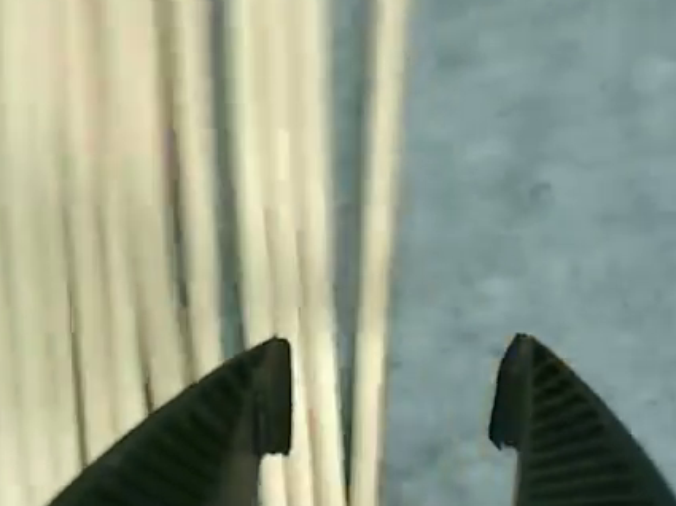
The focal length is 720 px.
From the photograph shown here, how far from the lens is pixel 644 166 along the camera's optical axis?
15.2 cm

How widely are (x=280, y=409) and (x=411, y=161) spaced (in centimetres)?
5.7

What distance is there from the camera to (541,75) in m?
0.147

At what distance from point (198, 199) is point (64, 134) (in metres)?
0.028

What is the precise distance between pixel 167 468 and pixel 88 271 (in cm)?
5.9

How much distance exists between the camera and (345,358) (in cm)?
15.2

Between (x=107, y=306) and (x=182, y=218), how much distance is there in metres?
0.023

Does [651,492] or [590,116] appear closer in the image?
[651,492]

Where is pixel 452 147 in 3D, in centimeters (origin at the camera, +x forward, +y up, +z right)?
(14.7, 2.2, 2.4)

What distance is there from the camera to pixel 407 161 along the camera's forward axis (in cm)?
14.6

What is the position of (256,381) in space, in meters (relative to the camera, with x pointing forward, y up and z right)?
(0.118, -0.021, -0.013)

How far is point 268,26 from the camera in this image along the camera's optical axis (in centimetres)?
14.0

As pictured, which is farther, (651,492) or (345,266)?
(345,266)

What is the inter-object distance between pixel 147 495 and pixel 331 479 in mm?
67

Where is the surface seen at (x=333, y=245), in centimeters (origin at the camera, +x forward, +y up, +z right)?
(14.8, 0.1, -0.1)

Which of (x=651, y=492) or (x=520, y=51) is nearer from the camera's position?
(x=651, y=492)

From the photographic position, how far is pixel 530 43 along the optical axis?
14.5 centimetres

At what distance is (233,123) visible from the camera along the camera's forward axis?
0.143 meters

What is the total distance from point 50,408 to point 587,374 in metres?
0.113

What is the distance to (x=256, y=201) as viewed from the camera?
14.5 centimetres

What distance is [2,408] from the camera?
0.476 ft
